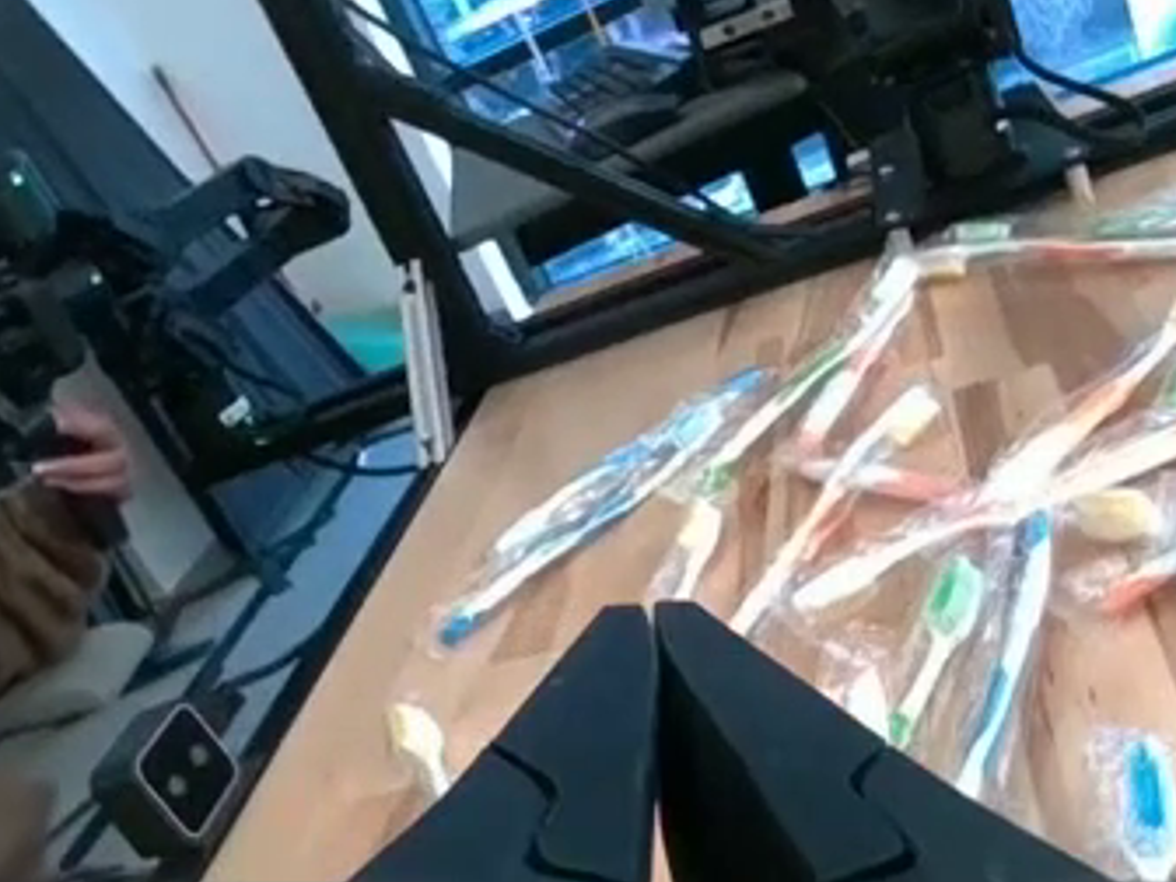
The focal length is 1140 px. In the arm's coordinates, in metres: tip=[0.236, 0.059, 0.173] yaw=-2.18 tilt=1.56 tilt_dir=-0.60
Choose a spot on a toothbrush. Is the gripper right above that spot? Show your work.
Toothbrush: at (1037, 551)
Spot straight below the gripper: below the picture
Offset right in the picture ≈ 0.088 m
Offset up in the picture ≈ 0.249 m
Picture right, in the arm's axes = (cos(yaw), sin(yaw)) = (cos(-2.18), sin(-2.18)) = (-0.572, -0.820)
Picture up, in the arm's axes = (-sin(yaw), cos(yaw)) = (0.820, -0.572)
Move = offset right * picture right + offset up * picture up = 0.088 * (-0.572, -0.820) + 0.249 * (0.820, -0.572) = (0.154, -0.215) m
Goal = tip + move = (0.236, 0.059) + (0.154, -0.215) = (0.390, -0.156) m
Length of the move = sqrt(0.154^2 + (-0.215)^2) = 0.264 m
Lined up (within 0.02 m)? 0.264 >= 0.02, so no
